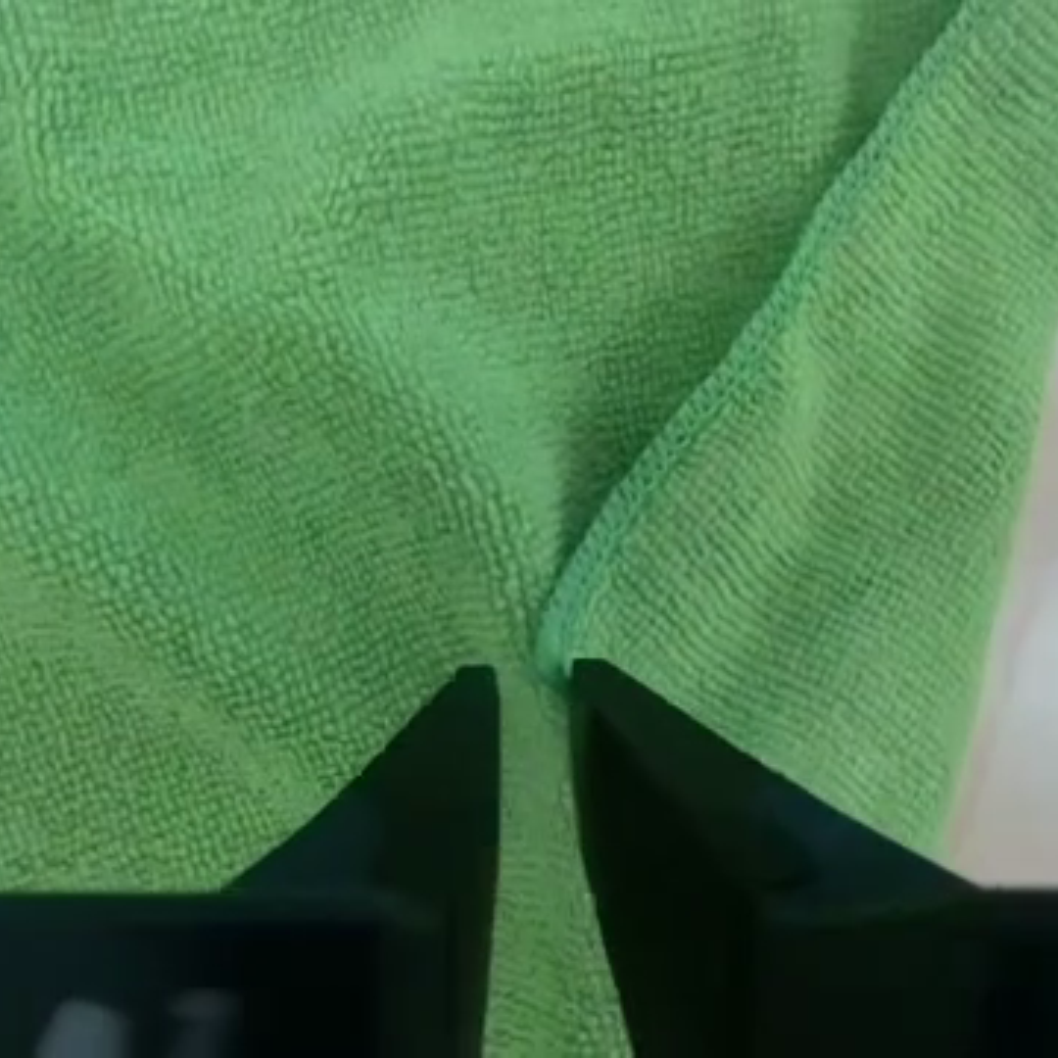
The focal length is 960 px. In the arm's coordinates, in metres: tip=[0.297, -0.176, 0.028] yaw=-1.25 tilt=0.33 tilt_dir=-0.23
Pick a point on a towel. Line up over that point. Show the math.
Towel: pixel (527, 653)
Going straight down, the gripper lands at: (483, 665)
Offset right in the picture: about 0.006 m
Offset up in the picture: about 0.001 m
Picture right, in the arm's axes = (cos(yaw), sin(yaw)) = (cos(-1.25), sin(-1.25)) = (0.315, -0.949)
Picture up, in the arm's axes = (-sin(yaw), cos(yaw)) = (0.949, 0.315)
Move = offset right * picture right + offset up * picture up = 0.006 * (0.315, -0.949) + 0.001 * (0.949, 0.315) = (0.003, -0.005) m
New position = tip + move = (0.297, -0.176) + (0.003, -0.005) = (0.300, -0.181) m
Distance to move = sqrt(0.003^2 + (-0.005)^2) = 0.006 m
Lined up before moving (within 0.02 m)? 0.006 < 0.02, so yes
